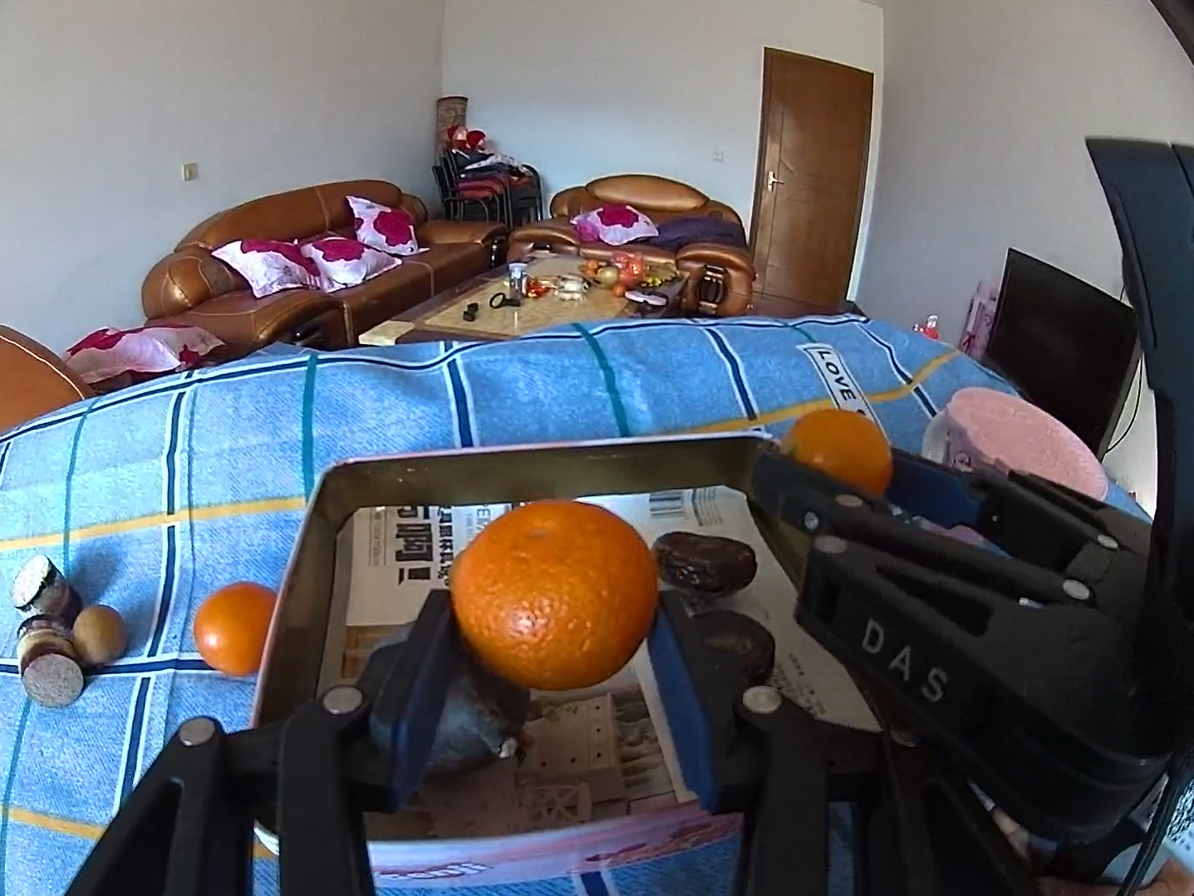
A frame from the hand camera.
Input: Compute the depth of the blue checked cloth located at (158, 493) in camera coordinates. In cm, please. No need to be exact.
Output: 20
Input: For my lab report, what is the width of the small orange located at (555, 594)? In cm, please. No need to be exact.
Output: 4
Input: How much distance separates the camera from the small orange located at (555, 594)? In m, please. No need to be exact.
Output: 0.10
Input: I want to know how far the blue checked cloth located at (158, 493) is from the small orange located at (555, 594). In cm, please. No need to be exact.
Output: 23
